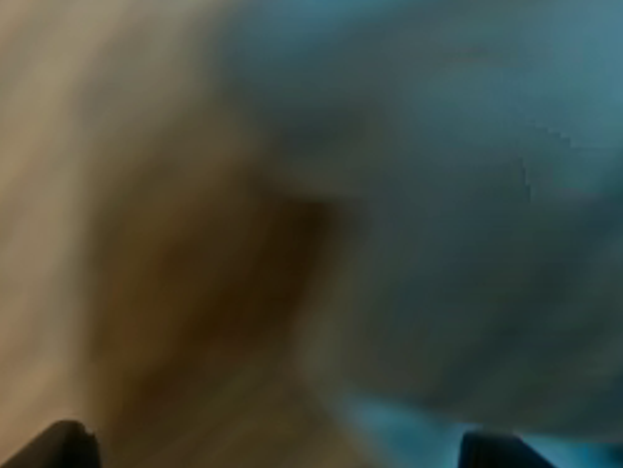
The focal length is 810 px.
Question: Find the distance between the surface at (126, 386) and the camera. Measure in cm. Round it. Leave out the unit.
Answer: 11

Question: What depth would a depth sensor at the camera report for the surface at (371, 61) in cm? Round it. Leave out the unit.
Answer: 10

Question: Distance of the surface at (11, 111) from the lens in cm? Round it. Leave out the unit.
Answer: 10

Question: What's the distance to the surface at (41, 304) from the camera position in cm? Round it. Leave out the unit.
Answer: 11

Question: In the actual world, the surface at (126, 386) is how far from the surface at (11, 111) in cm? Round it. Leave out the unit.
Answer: 4

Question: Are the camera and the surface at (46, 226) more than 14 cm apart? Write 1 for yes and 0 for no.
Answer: 0

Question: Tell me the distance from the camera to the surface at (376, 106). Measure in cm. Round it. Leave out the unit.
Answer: 10

